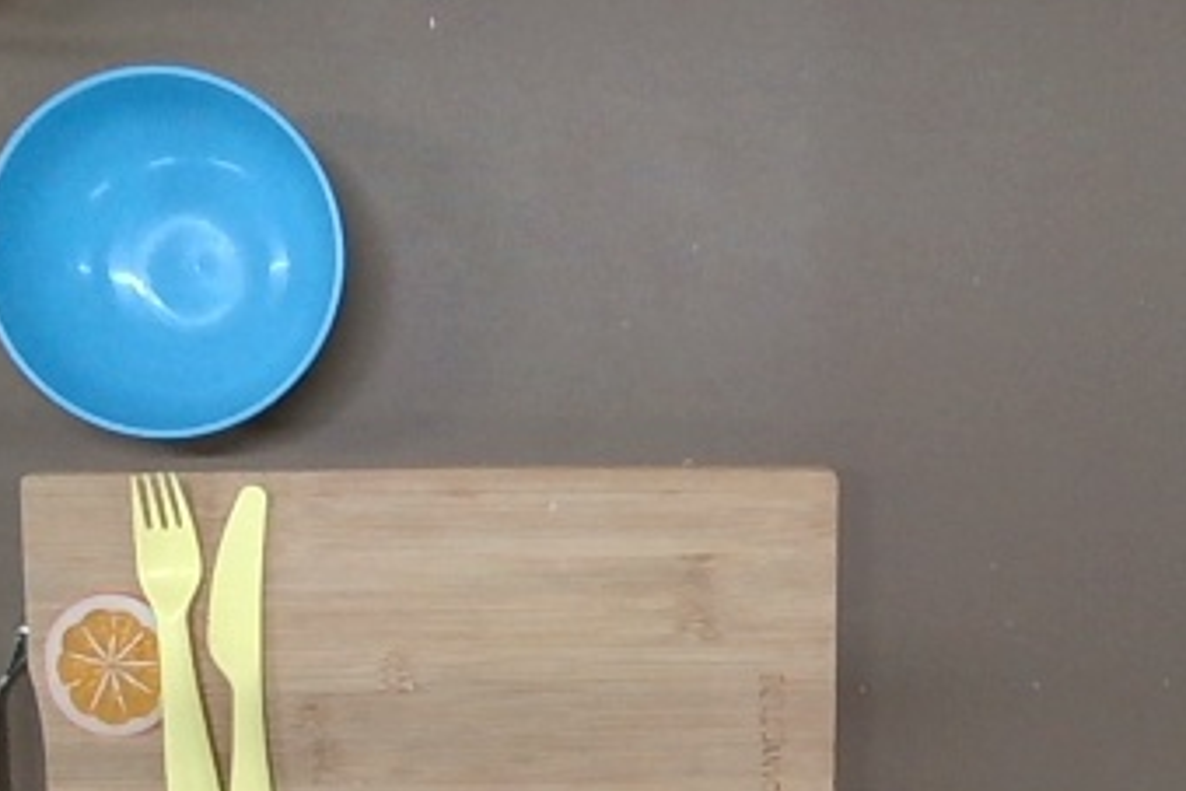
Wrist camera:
Prompt: If the image were flipped top to bottom before planning, on which side, right or left, would the orange at (99,659) appear?
Response: Left

Prompt: Would you need to add to the orange at (99,659)'s x-coordinate to reach the centre's x?
Response: Yes

